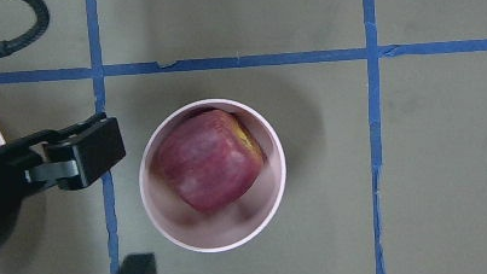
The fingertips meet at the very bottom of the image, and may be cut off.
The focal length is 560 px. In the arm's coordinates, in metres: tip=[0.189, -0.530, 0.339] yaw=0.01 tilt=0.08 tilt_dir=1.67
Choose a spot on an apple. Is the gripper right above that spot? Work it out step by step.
Apple: pixel (209, 159)
Going straight down, the gripper lands at: (303, 117)
Error right in the image ≈ -0.074 m
Error up in the image ≈ -0.024 m
Image right, in the arm's axes = (cos(yaw), sin(yaw)) = (cos(0.01), sin(0.01)) = (1.000, 0.010)
Image up, in the arm's axes = (-sin(yaw), cos(yaw)) = (-0.010, 1.000)
Move = error right × image right + error up × image up = -0.074 × (1.000, 0.010) + (-0.024) × (-0.010, 1.000) = (-0.074, -0.025) m
New position = tip + move = (0.189, -0.530) + (-0.074, -0.025) = (0.115, -0.555) m
Length of the move = √((-0.074)² + (-0.025)²) = 0.078 m
Lined up (within 0.02 m)? 0.078 ≥ 0.02, so no
